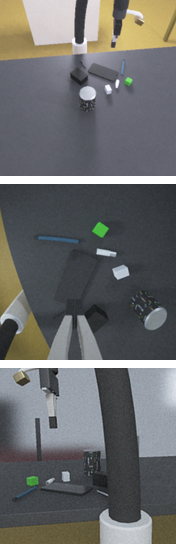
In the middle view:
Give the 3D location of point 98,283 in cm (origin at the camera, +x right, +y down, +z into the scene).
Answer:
(2.9, 3.1, 35.3)

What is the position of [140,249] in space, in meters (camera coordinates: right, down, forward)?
(0.149, -0.068, 0.338)

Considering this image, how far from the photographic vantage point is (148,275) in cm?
36.3

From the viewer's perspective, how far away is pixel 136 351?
1.539 feet

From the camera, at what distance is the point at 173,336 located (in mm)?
475

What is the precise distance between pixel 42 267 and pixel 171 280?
0.42 meters

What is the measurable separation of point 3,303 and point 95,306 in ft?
4.54

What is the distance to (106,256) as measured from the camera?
13.16 inches

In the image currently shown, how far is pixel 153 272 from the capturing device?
14.26 inches

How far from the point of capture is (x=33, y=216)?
0.28 metres

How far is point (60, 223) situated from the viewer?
0.30 metres

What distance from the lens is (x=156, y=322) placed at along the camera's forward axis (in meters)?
0.28

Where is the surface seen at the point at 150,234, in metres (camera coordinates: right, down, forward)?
(0.180, -0.113, 0.328)

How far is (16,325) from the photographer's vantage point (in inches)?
13.07

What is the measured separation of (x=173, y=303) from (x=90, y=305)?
337mm
